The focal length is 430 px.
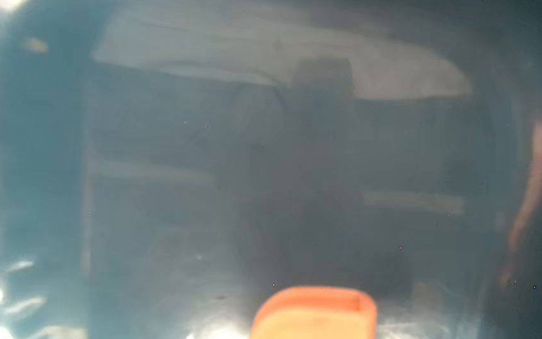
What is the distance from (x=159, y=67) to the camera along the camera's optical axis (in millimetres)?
111

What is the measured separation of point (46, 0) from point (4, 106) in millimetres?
26

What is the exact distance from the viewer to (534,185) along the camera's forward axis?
10.2cm

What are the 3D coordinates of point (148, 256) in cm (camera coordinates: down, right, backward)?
(2.2, -3.2, -11.7)

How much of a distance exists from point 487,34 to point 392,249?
52 millimetres

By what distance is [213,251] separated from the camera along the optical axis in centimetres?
11.4

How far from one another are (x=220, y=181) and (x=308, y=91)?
30mm

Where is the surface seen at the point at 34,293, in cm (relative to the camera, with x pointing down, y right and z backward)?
(3.3, -6.5, -12.3)

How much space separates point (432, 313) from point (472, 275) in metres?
0.014

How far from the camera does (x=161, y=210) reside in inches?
4.52

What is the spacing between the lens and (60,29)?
4.49 inches

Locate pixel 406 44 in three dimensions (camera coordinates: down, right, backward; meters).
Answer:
(-0.026, 0.032, -0.103)

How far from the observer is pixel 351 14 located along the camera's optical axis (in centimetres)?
10.4

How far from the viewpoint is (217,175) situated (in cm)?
11.2

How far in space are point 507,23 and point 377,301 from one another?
2.72 inches

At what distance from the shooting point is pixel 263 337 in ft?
0.218

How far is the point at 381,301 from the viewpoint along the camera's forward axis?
10.9cm

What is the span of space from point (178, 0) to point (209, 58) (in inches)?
0.53
